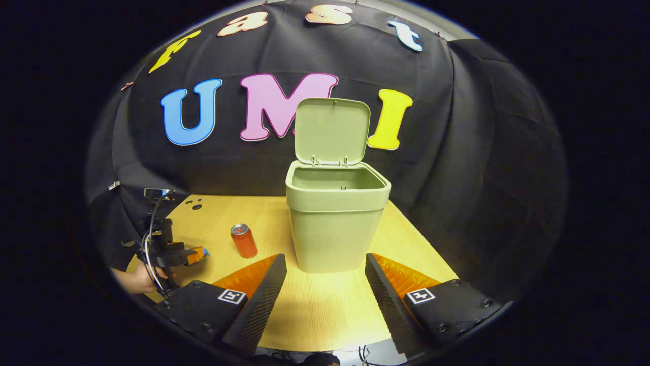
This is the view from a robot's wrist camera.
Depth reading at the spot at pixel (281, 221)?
621 mm.
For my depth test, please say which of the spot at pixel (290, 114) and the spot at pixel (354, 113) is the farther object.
The spot at pixel (290, 114).
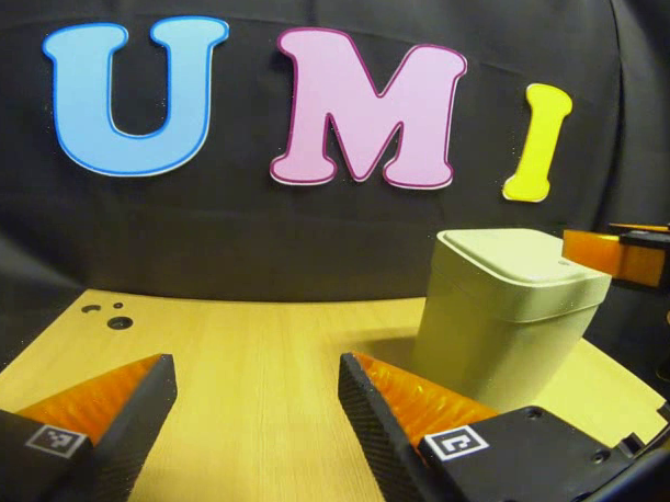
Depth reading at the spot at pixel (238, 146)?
551 mm.
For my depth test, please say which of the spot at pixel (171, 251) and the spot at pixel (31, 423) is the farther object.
The spot at pixel (171, 251).
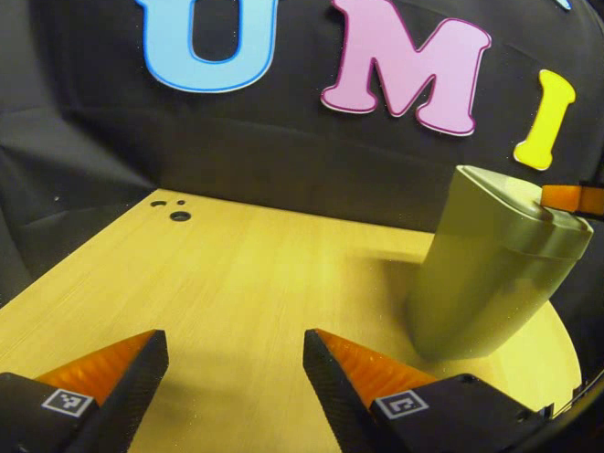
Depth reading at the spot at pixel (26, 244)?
544 mm.
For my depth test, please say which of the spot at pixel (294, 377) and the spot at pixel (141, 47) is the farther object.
The spot at pixel (141, 47).
